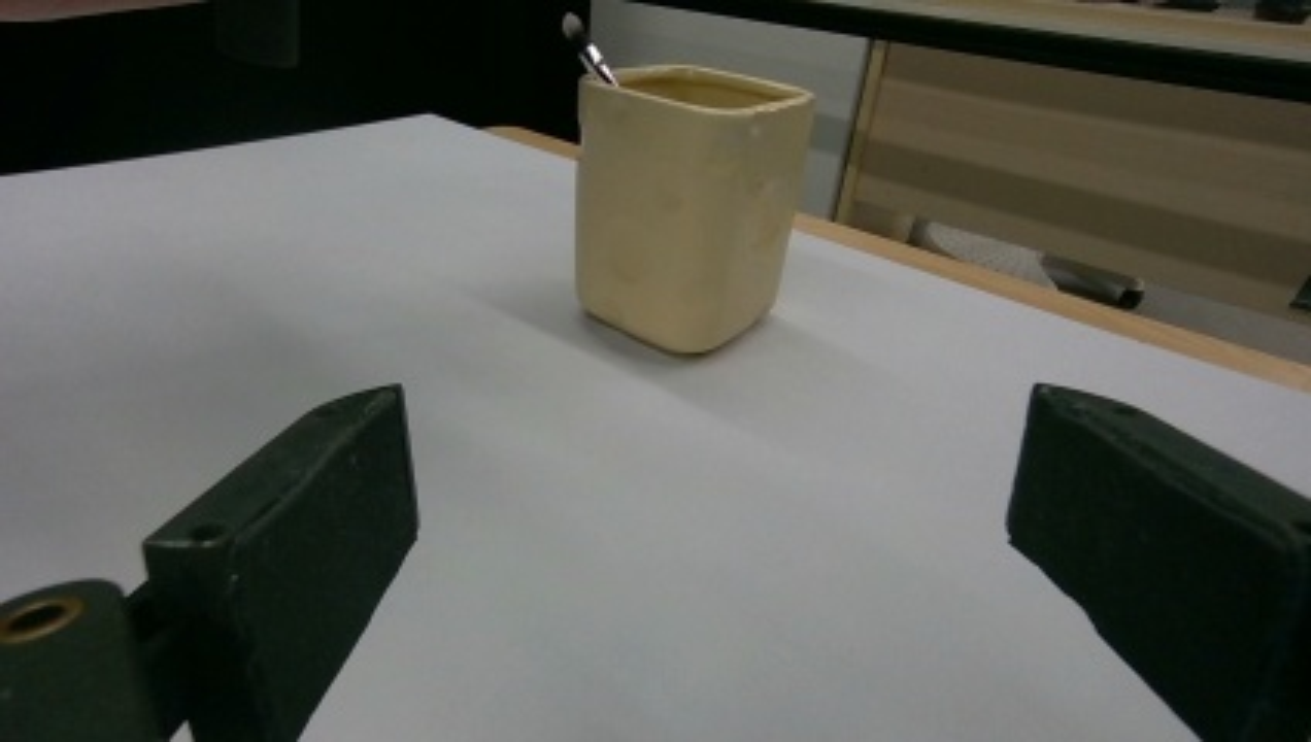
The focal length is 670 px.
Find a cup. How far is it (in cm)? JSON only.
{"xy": [694, 131], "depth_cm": 24.7}
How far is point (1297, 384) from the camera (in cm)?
36.6
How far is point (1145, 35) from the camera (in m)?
1.01
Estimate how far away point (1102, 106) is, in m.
1.16
